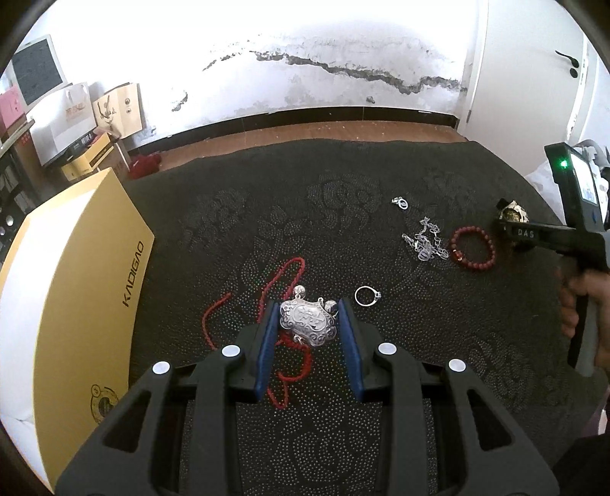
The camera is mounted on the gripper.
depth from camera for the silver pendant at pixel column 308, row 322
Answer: 0.111 m.
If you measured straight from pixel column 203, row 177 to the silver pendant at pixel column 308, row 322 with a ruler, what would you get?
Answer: 0.284 m.
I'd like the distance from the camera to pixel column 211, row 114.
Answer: 1.209 m.
